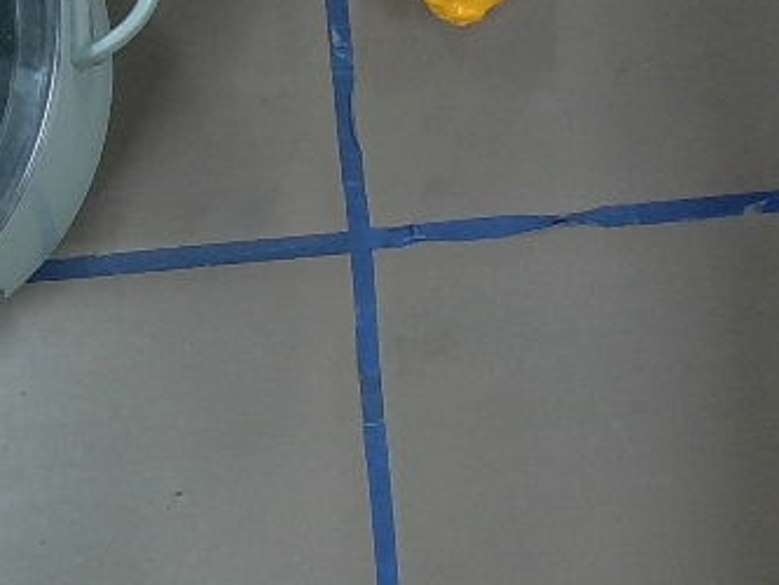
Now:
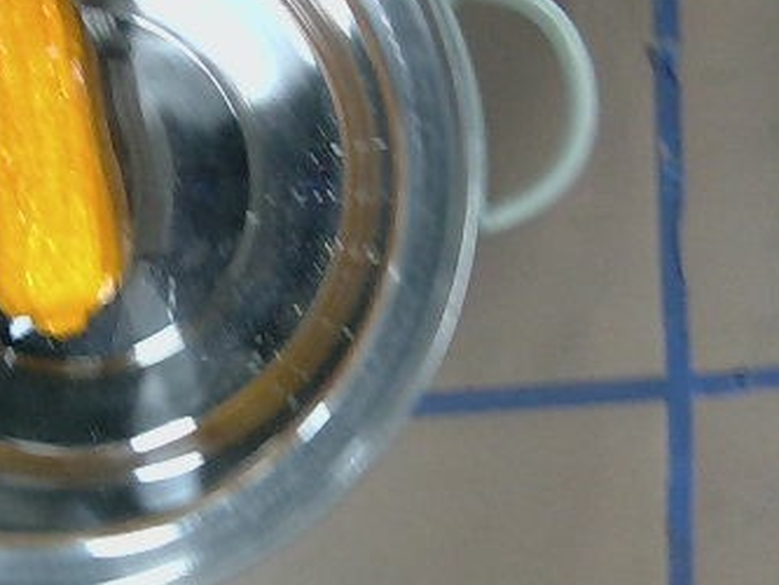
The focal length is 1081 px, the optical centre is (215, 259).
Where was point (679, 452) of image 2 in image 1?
[365, 299]
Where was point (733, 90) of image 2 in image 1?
out of view
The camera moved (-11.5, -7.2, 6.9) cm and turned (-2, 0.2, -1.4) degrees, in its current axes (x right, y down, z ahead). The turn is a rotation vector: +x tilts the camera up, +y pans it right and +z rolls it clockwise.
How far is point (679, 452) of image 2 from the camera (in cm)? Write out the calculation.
In image 1: (365, 299)
Lens distortion: small
With the camera's turn undone = (365, 299) rotated by (2, -0.2, 1.4) degrees = (360, 265)
Parallax in x = 360 - 679 = -319 px
Pixels from centre = 360 - 215 = 145 px
Depth = (focal length * move right - pixels from centre * move ahead) / parallax = (1081 * (-11.5) - 145 * 6.9) / (-319) = (-12431.5 - 1000.5) / (-319) = -13432 / (-319) = 42.1 cm
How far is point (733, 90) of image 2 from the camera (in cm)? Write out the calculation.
In image 1: out of view, so can't triangulate
Depth by eye ≈ 40.4 cm
